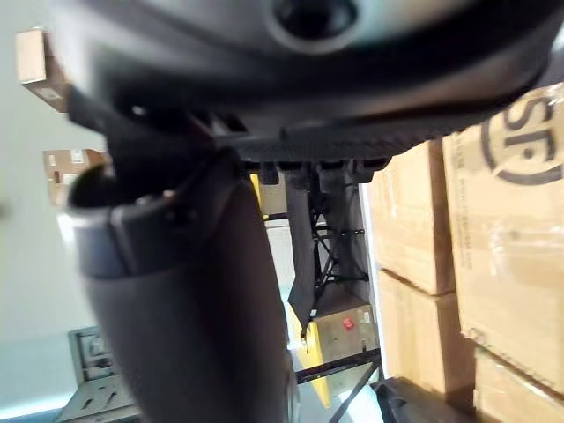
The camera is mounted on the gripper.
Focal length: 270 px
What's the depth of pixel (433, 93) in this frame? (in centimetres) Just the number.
4.9
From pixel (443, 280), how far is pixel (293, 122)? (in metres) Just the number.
0.375
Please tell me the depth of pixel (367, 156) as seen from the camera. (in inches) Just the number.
3.1
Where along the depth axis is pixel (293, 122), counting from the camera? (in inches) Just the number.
2.1
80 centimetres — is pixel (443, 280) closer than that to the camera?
Yep
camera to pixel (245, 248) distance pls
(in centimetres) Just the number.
6.4
